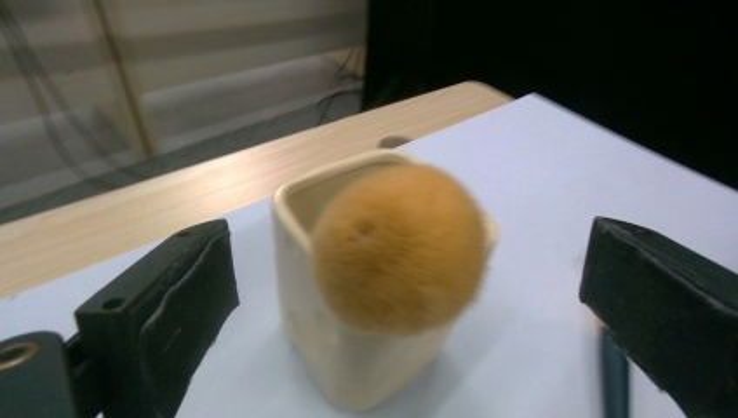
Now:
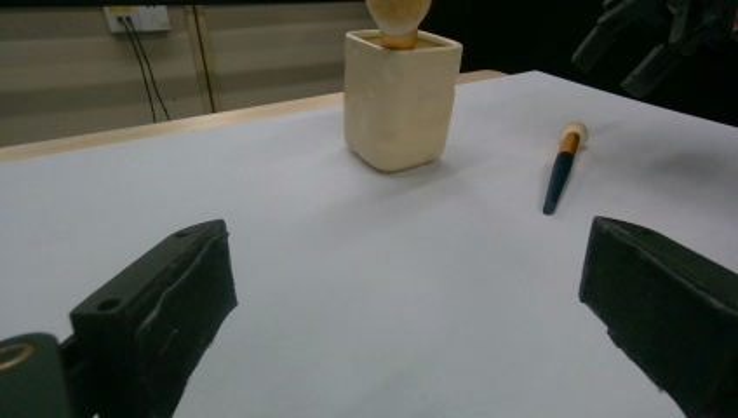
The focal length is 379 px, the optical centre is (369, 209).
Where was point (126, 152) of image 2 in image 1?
out of view
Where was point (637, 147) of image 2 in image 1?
hidden
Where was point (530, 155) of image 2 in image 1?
[563, 312]
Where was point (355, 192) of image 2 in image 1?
out of view
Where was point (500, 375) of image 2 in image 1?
out of view
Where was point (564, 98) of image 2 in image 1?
[581, 155]
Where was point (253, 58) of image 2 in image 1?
[176, 17]
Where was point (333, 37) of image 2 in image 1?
out of view
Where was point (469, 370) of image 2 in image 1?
out of view
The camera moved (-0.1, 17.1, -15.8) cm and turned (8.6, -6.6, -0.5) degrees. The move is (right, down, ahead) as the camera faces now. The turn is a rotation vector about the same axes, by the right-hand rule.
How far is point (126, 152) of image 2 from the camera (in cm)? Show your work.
Same point in image 1: out of view, so can't triangulate
Estimated depth ≈ 35.8 cm
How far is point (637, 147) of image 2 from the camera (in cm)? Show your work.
Same point in image 1: hidden, so can't triangulate
Estimated depth ≈ 43.0 cm
